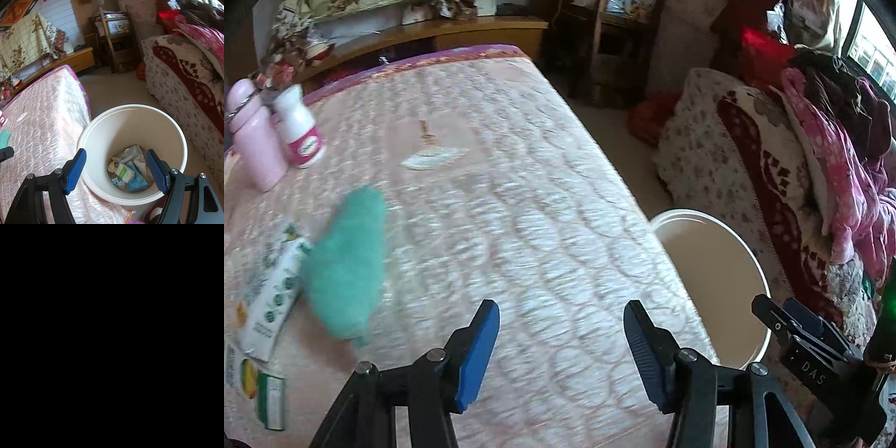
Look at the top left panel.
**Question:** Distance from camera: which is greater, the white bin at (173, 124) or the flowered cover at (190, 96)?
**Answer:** flowered cover

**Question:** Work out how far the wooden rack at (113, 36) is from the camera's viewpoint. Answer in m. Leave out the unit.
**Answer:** 1.020

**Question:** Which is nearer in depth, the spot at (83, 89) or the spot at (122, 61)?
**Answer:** spot at (83, 89)

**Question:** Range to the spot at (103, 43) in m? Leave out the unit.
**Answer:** 1.201

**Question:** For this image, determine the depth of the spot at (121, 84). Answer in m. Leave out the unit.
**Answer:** 1.101

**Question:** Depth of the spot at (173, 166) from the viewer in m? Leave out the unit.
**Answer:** 0.202

